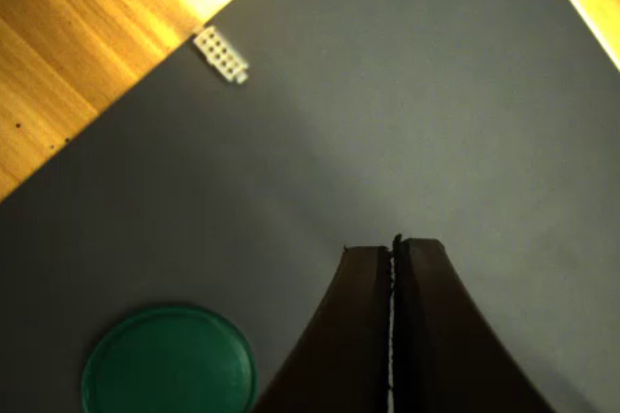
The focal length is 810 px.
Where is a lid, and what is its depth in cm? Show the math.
Location: (170, 381)
Endpoints: (81, 383), (256, 383)
Span in pixels = 256 - 81 = 175 px
Actual span ≈ 7.7 cm
Distance = focal length × actual span / span in pixels = 810 × 7.7 / 175 = 35.6 cm
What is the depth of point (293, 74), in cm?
37.6
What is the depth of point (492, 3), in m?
0.385
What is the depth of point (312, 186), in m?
0.386
